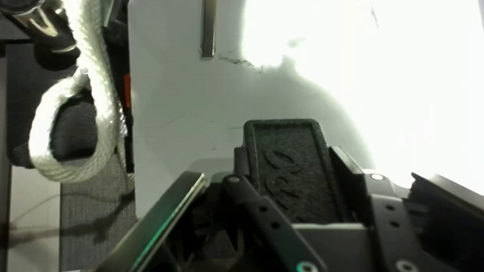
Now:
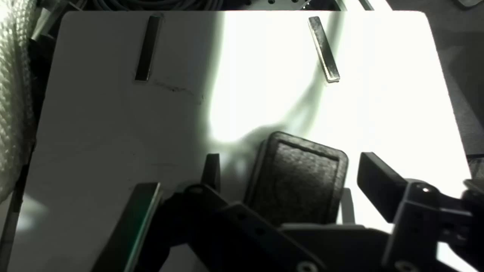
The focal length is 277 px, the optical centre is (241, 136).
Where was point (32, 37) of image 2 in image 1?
[104, 24]
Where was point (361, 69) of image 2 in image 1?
[404, 26]
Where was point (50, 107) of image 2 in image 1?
[137, 87]
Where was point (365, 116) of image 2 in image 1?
[407, 72]
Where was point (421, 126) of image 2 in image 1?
[459, 77]
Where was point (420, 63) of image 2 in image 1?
[462, 14]
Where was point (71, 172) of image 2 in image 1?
[166, 140]
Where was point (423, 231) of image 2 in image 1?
on the gripper
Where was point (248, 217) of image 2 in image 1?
on the gripper
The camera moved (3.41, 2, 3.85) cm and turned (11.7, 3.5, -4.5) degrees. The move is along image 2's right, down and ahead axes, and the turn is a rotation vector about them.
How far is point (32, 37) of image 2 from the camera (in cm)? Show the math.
In image 1: (104, 24)
Lens distortion: small
Without the rotation = (104, 24) rotated by (-11.7, -3.5, 4.5) degrees = (99, 73)
Parallax in x = 99 − 32 = 67 px
Pixels from centre = 99 − 241 = -142 px
Depth = (focal length × move right − pixels from centre × move ahead) / parallax = (277 × 3.41 − (-142) × 3.85) / 67 = (944.57 − (-546.7)) / 67 = 1491.27 / 67 = 22.3 cm
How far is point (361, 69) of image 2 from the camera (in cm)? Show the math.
In image 1: (404, 26)
Lens distortion: small
Without the rotation = (404, 26) rotated by (-11.7, -3.5, 4.5) degrees = (380, 101)
Parallax in y = 101 − 69 = 32 px
Pixels from centre = 101 − 136 = -35 px
Depth = (focal length × move down − pixels from centre × move ahead) / parallax = (277 × 2 − (-35) × 3.85) / 32 = (554 − (-134.75)) / 32 = 688.75 / 32 = 21.5 cm
